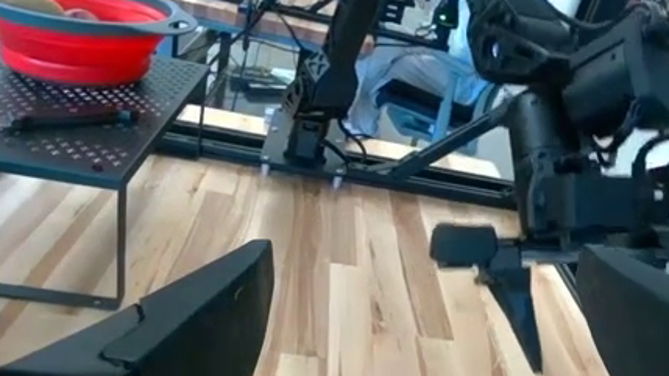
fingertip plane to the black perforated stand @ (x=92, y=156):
30.0 centimetres
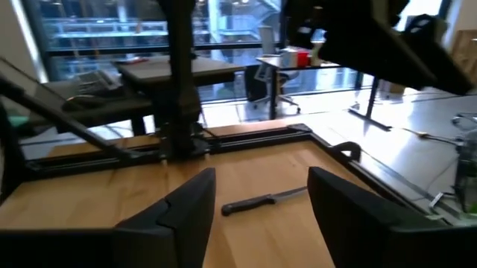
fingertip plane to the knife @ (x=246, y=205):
27.5 centimetres
